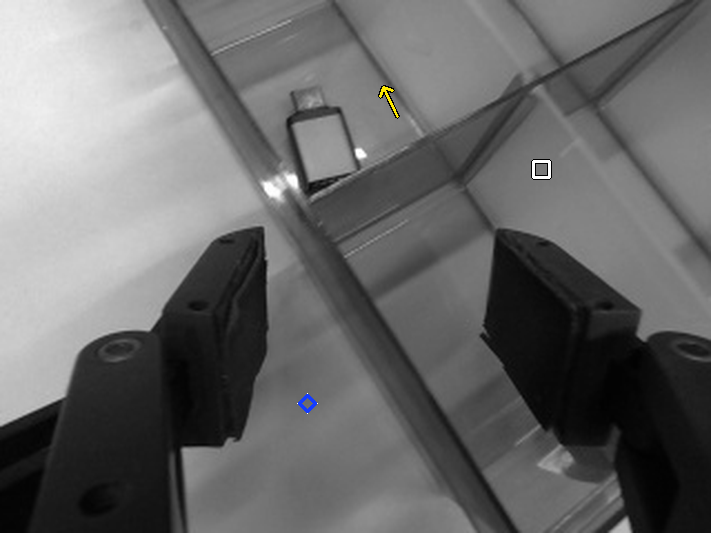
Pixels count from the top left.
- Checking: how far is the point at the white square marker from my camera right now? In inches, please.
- 3.8 inches
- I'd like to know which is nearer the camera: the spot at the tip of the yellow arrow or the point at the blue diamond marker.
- the point at the blue diamond marker
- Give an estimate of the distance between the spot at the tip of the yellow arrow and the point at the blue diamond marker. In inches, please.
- 3.3 inches
